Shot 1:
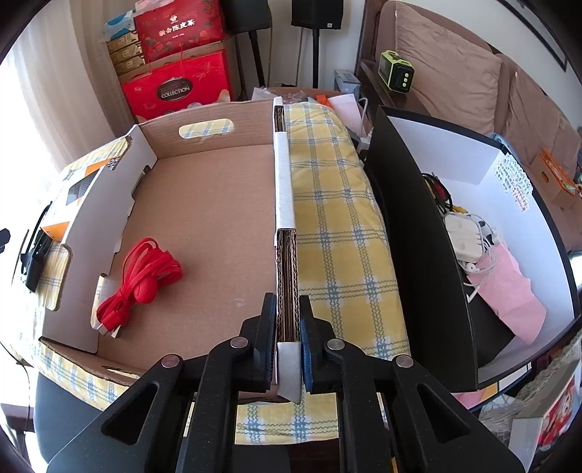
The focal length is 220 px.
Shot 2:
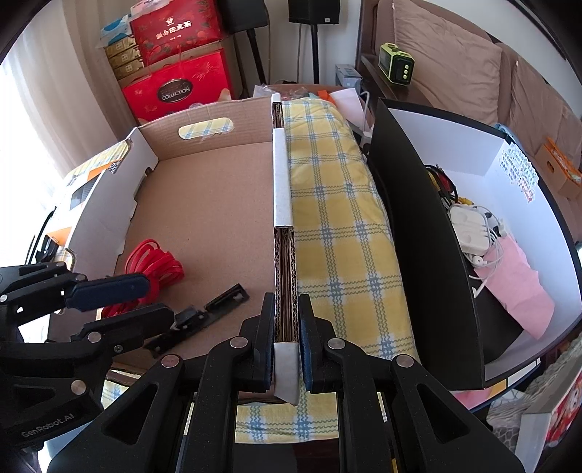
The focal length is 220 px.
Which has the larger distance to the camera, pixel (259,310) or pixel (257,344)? pixel (259,310)
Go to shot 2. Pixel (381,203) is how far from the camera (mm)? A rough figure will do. 198 millimeters
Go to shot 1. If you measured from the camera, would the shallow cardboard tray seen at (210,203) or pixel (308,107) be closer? the shallow cardboard tray seen at (210,203)
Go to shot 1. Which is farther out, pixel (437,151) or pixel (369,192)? pixel (437,151)
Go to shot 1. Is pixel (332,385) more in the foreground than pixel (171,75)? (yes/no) yes
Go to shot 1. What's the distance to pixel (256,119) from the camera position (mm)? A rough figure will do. 219 millimeters
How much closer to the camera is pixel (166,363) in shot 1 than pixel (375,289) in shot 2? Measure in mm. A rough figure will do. 88 millimeters
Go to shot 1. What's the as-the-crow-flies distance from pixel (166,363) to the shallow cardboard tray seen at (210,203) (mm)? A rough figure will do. 161 millimeters
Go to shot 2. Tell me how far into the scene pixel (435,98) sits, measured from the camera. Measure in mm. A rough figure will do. 517 millimeters
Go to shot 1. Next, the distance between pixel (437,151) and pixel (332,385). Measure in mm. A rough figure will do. 383 millimeters
